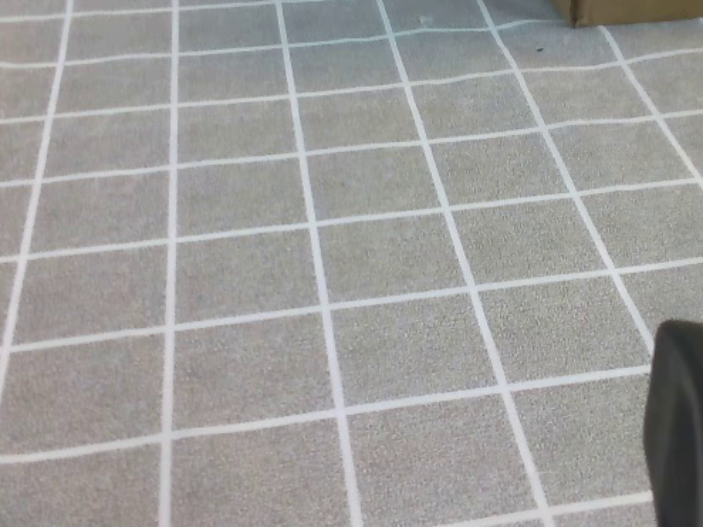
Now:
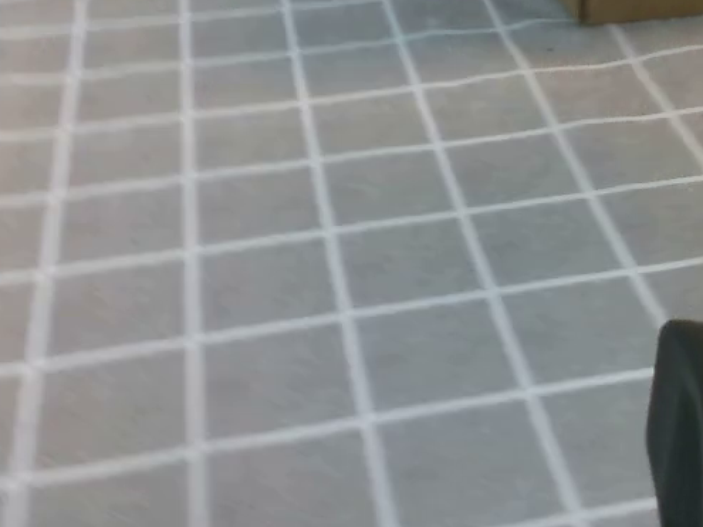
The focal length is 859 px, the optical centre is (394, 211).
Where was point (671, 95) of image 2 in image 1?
[659, 99]
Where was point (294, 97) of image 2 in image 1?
[283, 90]
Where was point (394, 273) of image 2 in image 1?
[374, 267]
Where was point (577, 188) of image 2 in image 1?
[561, 188]
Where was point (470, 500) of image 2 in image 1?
[442, 494]
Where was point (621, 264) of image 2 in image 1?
[602, 265]
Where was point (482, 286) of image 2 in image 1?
[463, 282]
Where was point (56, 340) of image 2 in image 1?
[31, 324]
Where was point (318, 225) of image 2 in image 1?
[302, 217]
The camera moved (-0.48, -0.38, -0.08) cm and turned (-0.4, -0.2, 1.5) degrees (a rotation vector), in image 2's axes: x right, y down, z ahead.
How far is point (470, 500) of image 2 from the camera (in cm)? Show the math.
In image 1: (442, 494)
Lens distortion: small
Corrected for the turn = (442, 494) rotated by (0.4, 0.2, -1.5) degrees = (452, 486)
Shift in x = 452 - 470 = -18 px
Pixels from centre = 452 - 394 = 58 px
Depth = (focal length * move right - pixels from centre * move ahead) / shift = (859 * (-0.48) - 58 * (-0.08)) / (-18) = (-412.32 - (-4.64)) / (-18) = -407.68 / (-18) = 22.6 cm
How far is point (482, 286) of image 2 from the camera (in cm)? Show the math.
In image 1: (463, 282)
Lens distortion: small
Corrected for the turn = (463, 282) rotated by (0.4, 0.2, -1.5) degrees = (468, 274)
Shift in x = 468 - 482 = -14 px
Pixels from centre = 468 - 394 = 74 px
Depth = (focal length * move right - pixels from centre * move ahead) / shift = (859 * (-0.48) - 74 * (-0.08)) / (-14) = (-412.32 - (-5.92)) / (-14) = -406.4 / (-14) = 29.0 cm
